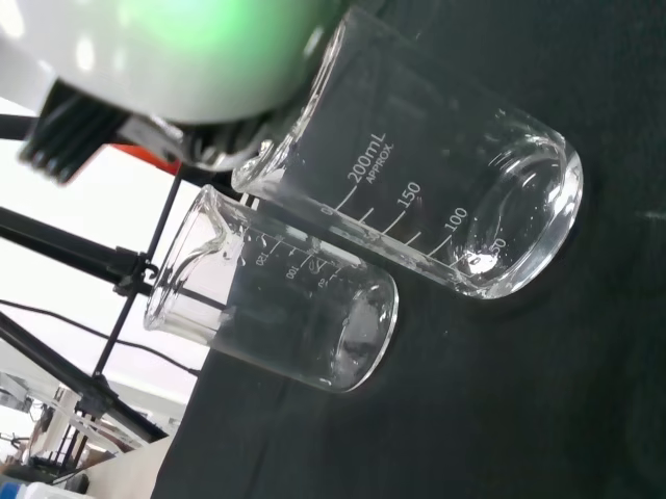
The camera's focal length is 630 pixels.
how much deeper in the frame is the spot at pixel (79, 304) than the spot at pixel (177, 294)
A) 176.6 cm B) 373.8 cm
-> A) 176.6 cm
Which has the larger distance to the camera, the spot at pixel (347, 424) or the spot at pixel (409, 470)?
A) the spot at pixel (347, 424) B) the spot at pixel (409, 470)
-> A) the spot at pixel (347, 424)
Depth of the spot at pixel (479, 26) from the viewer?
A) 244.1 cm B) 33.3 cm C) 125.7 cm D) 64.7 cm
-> B) 33.3 cm
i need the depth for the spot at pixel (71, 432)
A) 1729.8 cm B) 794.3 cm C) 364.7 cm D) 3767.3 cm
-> C) 364.7 cm
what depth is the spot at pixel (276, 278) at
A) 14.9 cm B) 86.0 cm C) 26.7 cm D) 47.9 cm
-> C) 26.7 cm
